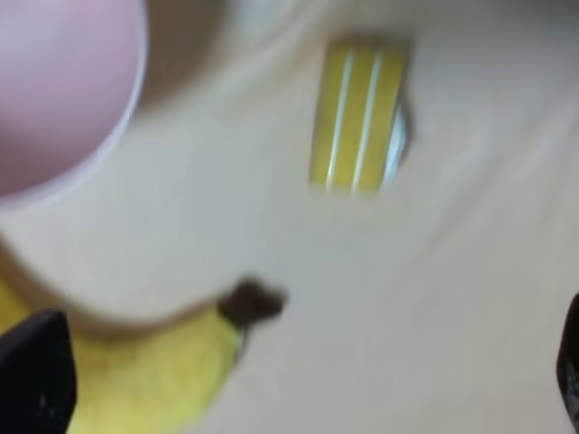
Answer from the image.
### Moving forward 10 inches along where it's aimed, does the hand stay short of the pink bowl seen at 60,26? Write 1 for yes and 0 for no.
0

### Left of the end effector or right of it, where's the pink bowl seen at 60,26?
Left.

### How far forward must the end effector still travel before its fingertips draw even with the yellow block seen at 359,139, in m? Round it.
About 0.15 metres, forward only.

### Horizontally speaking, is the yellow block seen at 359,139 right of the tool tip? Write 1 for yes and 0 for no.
1

